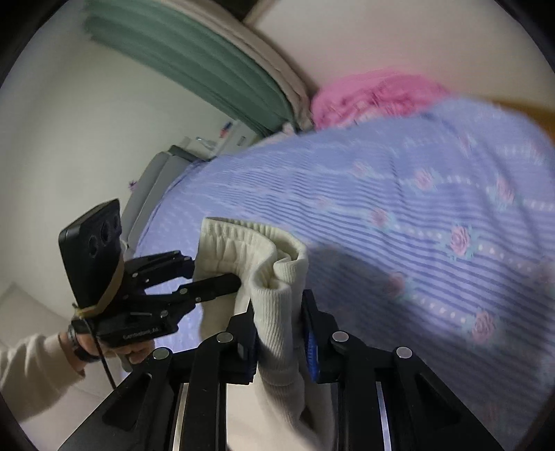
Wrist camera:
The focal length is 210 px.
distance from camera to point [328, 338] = 2.9 in
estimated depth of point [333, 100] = 34.9 in
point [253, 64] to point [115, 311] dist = 50.8 in
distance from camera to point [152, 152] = 67.3 in
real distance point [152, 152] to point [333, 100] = 68.1 in
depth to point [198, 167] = 60.7 in
